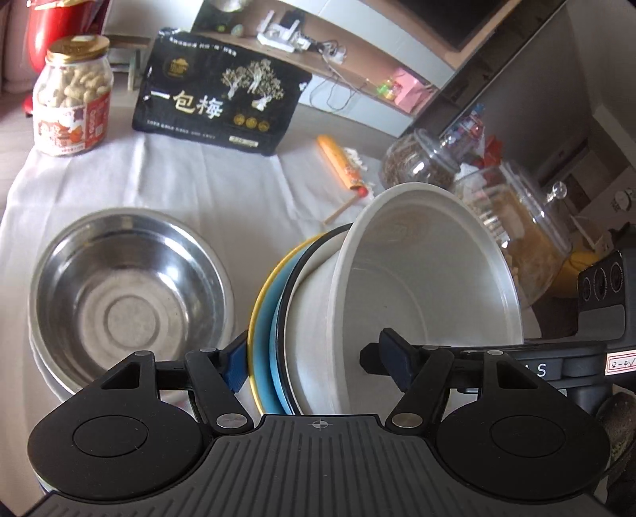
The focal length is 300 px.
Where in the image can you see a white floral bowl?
(52,378)

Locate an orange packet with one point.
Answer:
(342, 163)

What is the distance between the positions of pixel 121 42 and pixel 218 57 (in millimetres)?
1100

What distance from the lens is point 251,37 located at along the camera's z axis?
1324mm

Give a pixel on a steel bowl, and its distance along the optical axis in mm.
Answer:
[127,302], 233 mm

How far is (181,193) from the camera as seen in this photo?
0.35m

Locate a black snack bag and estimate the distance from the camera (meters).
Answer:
[223, 96], 0.367 meters

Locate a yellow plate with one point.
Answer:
(256, 318)

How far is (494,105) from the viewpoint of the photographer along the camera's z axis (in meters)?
2.27

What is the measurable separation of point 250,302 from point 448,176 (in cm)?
47.7

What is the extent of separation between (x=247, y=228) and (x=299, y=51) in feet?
5.65

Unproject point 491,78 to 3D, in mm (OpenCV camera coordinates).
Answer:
(1469, -1561, 1864)

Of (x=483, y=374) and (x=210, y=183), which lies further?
(x=210, y=183)

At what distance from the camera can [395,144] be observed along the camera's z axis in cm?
60.1

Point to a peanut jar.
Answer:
(72, 100)

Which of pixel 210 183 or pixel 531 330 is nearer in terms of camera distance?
pixel 210 183

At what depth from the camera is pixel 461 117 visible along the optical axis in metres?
2.33

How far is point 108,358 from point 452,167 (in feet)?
2.12

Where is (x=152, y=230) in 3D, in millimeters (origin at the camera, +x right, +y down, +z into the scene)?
(-151, -28, 238)

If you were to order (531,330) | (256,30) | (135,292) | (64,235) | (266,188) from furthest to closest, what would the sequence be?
(256,30) → (531,330) → (266,188) → (135,292) → (64,235)

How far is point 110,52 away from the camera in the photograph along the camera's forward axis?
33.97 inches

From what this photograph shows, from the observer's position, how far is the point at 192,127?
0.38m

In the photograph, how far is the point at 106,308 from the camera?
0.714 feet
